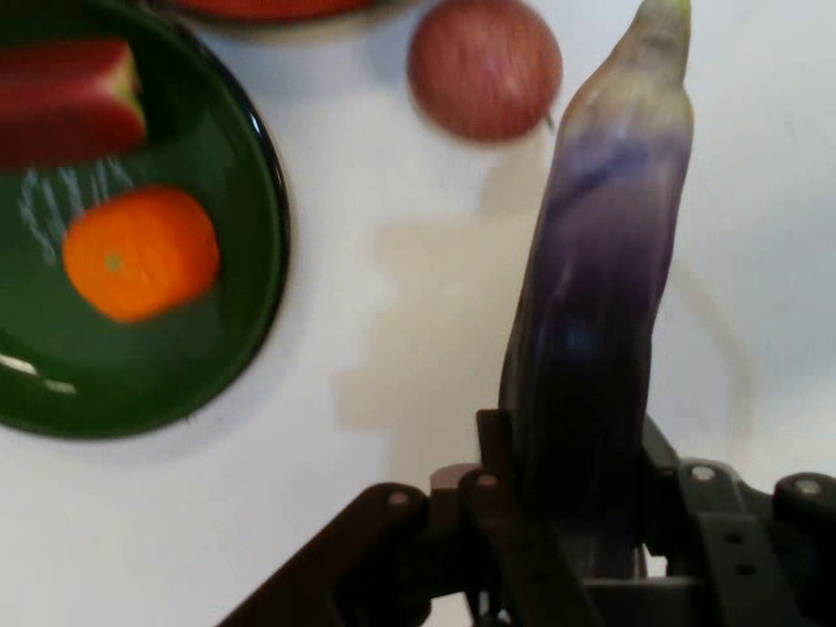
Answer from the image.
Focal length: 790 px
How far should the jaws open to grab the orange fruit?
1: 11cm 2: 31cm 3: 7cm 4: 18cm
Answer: 3
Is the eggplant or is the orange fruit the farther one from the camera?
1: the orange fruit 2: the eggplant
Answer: 1
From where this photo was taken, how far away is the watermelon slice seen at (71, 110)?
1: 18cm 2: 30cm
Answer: 2
